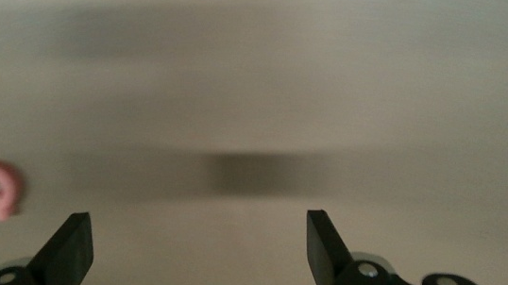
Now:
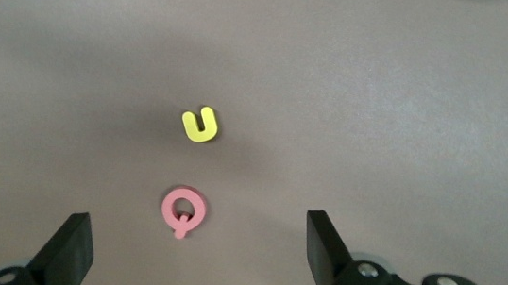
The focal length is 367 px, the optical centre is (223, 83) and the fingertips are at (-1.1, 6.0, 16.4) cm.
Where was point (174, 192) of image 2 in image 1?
out of view
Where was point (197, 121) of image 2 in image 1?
out of view
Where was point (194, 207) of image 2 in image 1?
[1, 181]
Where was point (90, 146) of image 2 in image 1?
out of view
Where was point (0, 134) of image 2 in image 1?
out of view
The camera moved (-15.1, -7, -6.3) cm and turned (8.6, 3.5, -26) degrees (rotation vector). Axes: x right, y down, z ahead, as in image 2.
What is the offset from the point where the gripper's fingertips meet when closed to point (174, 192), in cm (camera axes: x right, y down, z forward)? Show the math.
Match in image 1: out of view, so can't triangulate
Estimated depth ≈ 27.3 cm
Right of the camera = (x − centre x) × depth / focal length = (174 − 223) × 27.3 / 367 = -3.6 cm
Down from the camera = (y − centre y) × depth / focal length = (192 − 83) × 27.3 / 367 = 8.1 cm
From the fingertips = (right, down, depth) − fingertips = (-3.6, 8.1, 27.3) − (-1.1, 6.0, 16.4) = (-2.5, 2.1, 10.9) cm
Between the fingers? no
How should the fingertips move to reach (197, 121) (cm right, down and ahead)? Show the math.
Match in image 1: out of view, so can't triangulate
Estimated depth ≈ 27.5 cm
Right of the camera = (x − centre x) × depth / focal length = (197 − 223) × 27.5 / 367 = -1.9 cm
Down from the camera = (y − centre y) × depth / focal length = (121 − 83) × 27.5 / 367 = 2.8 cm
From the fingertips = (right, down, depth) − fingertips = (-1.9, 2.8, 27.5) − (-1.1, 6.0, 16.4) = (-0.8, -3.2, 11.1) cm
Between the fingers? no
